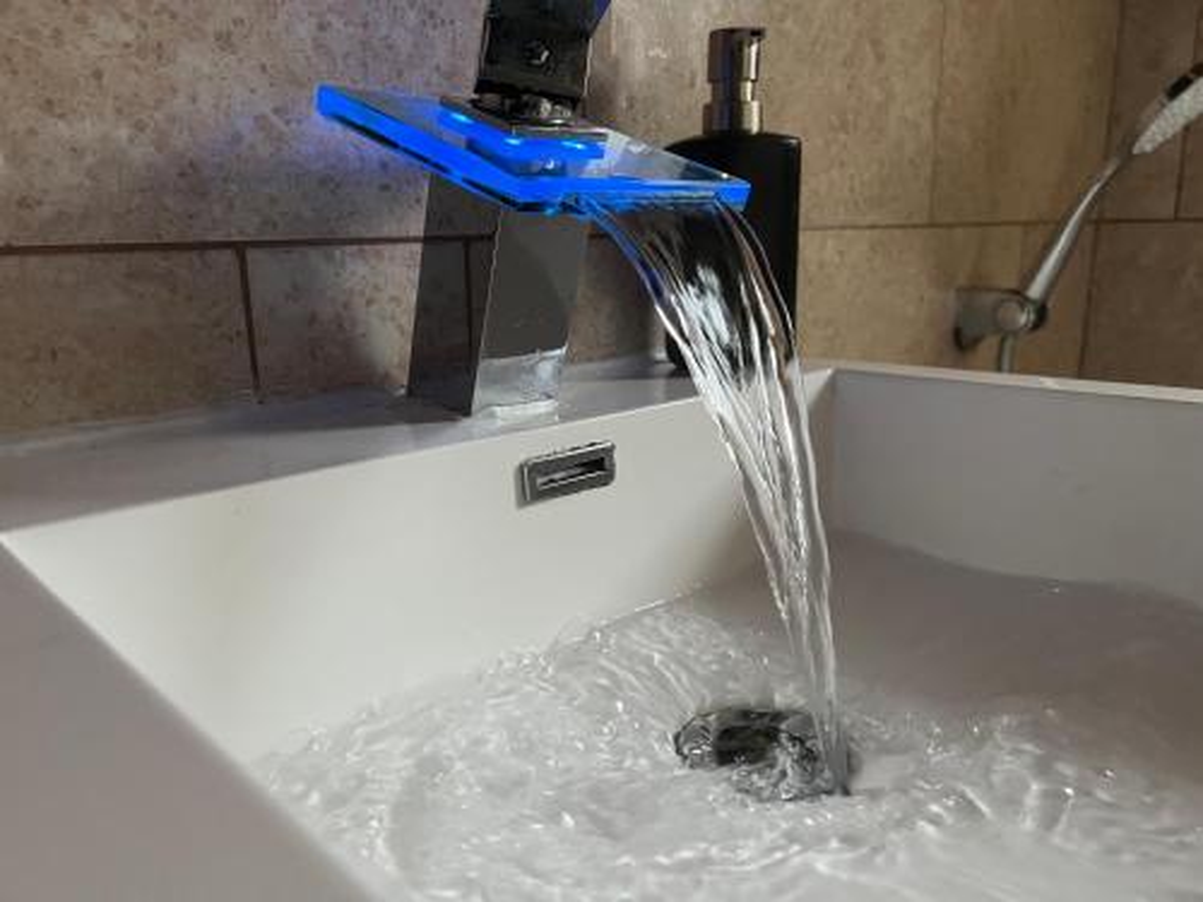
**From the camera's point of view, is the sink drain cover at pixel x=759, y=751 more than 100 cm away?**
no

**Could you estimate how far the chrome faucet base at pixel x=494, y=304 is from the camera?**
60.8 cm

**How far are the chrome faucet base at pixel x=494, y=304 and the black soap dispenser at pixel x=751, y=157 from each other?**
16.1 cm

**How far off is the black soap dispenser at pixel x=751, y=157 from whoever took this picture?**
69.6 cm

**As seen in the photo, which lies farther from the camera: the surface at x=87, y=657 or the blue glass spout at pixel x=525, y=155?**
the blue glass spout at pixel x=525, y=155

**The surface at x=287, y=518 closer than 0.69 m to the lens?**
yes

